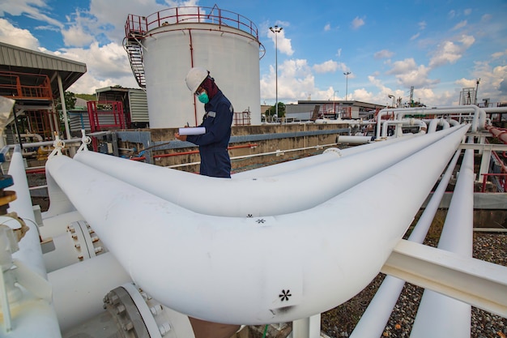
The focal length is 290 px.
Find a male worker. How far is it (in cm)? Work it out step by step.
Position in the image: (211, 124)
Edge pixels: (203, 68), (219, 177)
Apparent size = √((219 − 203)² + (177 − 68)²) = 110 px
True size ≈ 109.9 cm
Depth = focal length × true size / apparent size = 290 × 109.9 / 110 = 289.7 cm
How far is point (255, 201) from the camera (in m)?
1.512
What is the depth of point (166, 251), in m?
1.206
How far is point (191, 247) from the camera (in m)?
1.187
